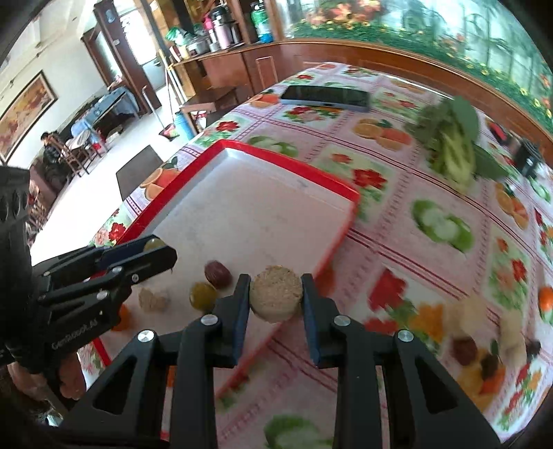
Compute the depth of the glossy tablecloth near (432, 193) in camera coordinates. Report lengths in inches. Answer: 7.6 in.
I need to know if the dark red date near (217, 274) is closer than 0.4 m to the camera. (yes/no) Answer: Yes.
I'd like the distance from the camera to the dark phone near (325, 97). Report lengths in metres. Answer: 0.320 m.
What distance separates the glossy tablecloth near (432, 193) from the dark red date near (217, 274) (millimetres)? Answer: 246 mm.
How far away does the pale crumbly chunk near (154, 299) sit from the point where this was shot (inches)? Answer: 6.5 in.
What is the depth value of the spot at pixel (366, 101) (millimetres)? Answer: 299 mm.
